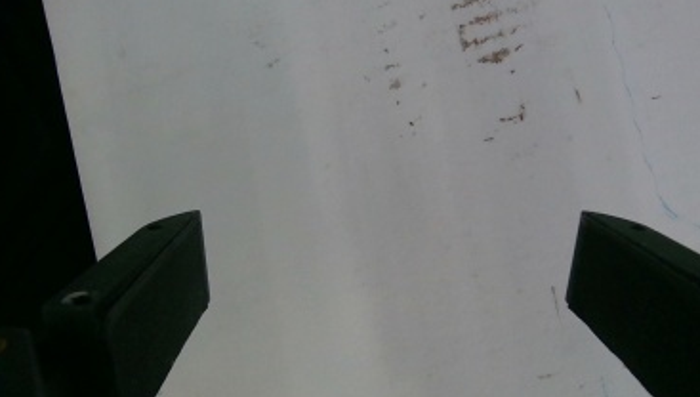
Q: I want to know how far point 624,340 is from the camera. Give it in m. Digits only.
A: 0.082
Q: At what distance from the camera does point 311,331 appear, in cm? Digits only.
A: 22.0
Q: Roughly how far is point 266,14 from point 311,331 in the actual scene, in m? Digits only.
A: 0.174
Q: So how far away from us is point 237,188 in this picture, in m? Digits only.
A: 0.226
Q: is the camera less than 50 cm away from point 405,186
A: Yes.
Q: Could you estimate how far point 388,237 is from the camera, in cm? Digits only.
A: 21.9
